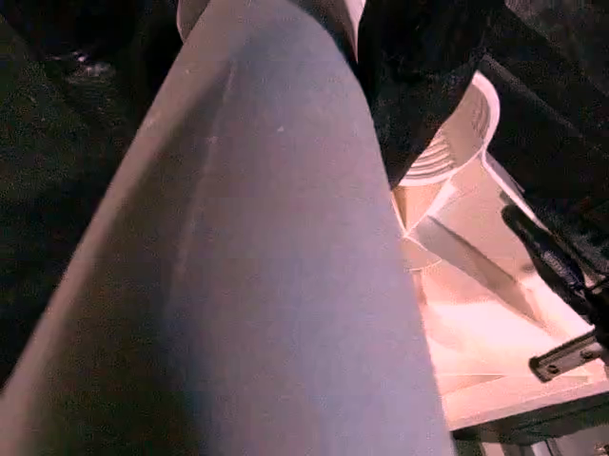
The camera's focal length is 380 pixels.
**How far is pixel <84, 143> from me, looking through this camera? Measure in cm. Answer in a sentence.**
It's about 21.8 centimetres away.

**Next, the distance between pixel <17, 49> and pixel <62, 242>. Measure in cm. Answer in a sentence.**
My estimate is 14.8 centimetres.

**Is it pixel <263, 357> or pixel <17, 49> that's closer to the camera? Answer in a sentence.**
Pixel <263, 357> is closer to the camera.

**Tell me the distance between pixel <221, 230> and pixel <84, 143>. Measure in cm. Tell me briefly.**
Around 21.5 centimetres, point to point.

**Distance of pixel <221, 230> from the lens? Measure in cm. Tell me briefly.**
4.5 centimetres, roughly.

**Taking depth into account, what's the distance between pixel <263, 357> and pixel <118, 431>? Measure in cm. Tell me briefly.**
About 1.4 centimetres.

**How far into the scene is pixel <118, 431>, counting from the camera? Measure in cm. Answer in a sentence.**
The camera is 3.3 centimetres from pixel <118, 431>.

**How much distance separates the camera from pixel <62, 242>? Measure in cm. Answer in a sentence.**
Pixel <62, 242> sits about 27.8 centimetres away.

